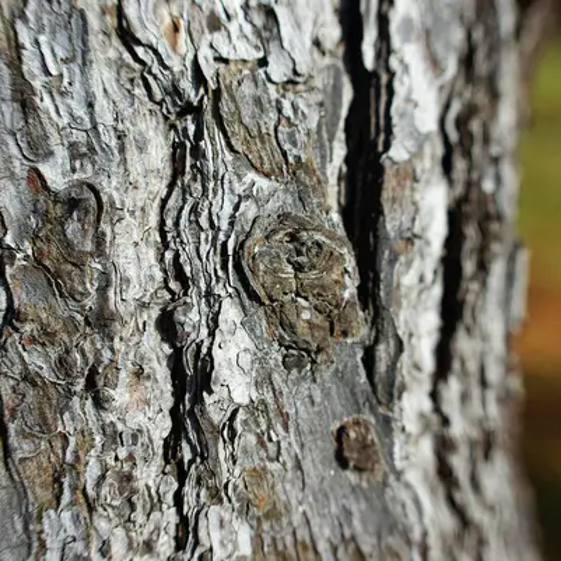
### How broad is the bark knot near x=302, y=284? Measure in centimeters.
3.8

